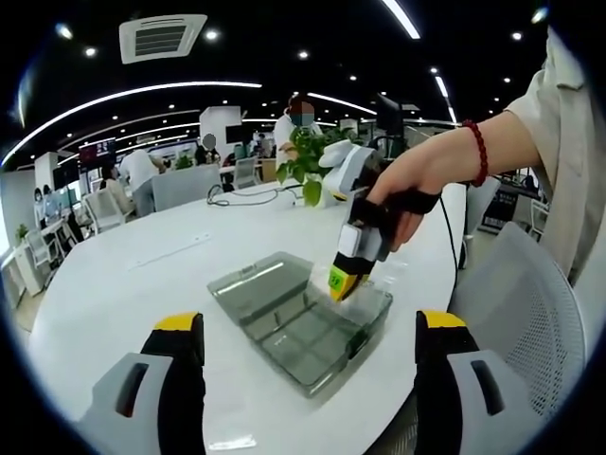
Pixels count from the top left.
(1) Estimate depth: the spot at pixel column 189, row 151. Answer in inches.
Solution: 200.3 in, roughly.
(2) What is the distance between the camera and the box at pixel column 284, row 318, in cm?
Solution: Around 25.5 cm.
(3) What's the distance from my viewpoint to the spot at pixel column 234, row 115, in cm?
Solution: 489.8 cm, roughly.
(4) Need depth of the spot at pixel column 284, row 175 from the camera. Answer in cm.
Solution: It's 70.2 cm away.
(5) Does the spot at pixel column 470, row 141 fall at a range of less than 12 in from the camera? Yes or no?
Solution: yes
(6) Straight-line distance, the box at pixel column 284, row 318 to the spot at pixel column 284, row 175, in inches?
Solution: Looks like 21.5 in.
